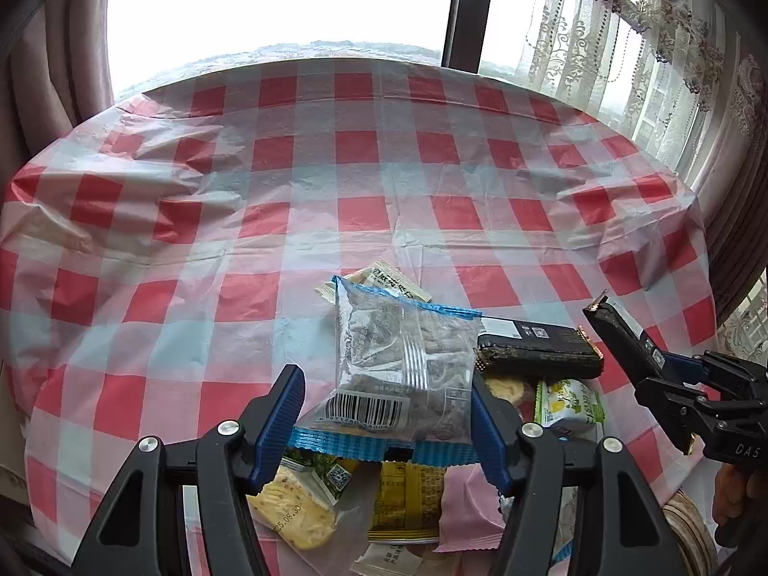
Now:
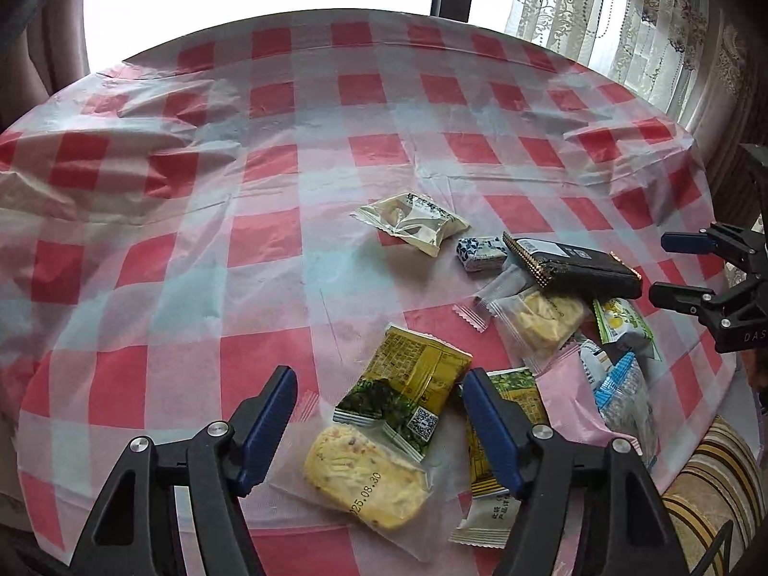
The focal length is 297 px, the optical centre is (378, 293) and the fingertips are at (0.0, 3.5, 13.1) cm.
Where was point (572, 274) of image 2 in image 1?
[514, 359]
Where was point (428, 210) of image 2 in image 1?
[388, 287]
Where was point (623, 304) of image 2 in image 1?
[572, 387]
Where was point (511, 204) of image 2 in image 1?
[482, 275]
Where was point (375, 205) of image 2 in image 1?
[344, 278]
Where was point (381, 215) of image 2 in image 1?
[346, 289]
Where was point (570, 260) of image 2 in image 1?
[520, 342]
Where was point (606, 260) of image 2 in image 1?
[566, 338]
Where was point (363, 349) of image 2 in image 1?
[309, 410]
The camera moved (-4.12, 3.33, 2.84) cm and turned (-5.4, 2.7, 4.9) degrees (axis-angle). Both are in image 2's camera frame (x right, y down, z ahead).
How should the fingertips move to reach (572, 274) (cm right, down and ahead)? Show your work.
Same point in image 1: (514, 359)
Lens distortion: too large to triangulate
Depth by eye ≈ 17.2 cm
Right of the camera ≈ 13.2 cm
Down from the camera ≈ -1.4 cm
From the fingertips = (right, down, depth) - fingertips = (13.2, -1.4, 17.2) - (0.0, 3.5, 13.1) = (13.2, -4.9, 4.1) cm
If I closed now, would that point be between the fingertips? no
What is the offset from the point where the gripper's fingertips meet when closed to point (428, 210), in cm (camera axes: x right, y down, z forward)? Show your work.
Same point in image 1: (388, 287)
Lens distortion: small
Without the rotation = (388, 287) rotated by (5.4, -2.7, -4.9) degrees = (372, 259)
Shift in x = 372 - 428 = -56 px
Pixels from centre = 372 - 378 = -6 px
Depth = (focal length × move right - pixels from centre × move ahead) / shift = (297 × (-4.12) - (-6) × 2.84) / (-56) = (-1223.64 - (-17.04)) / (-56) = -1206.6 / (-56) = 21.5 cm
Right of the camera ≈ 3.7 cm
Down from the camera ≈ -6.3 cm
From the fingertips = (right, down, depth) - fingertips = (3.7, -6.3, 21.5) - (0.0, 3.5, 13.1) = (3.7, -9.8, 8.4) cm
If I closed now, would that point be between the fingertips? no
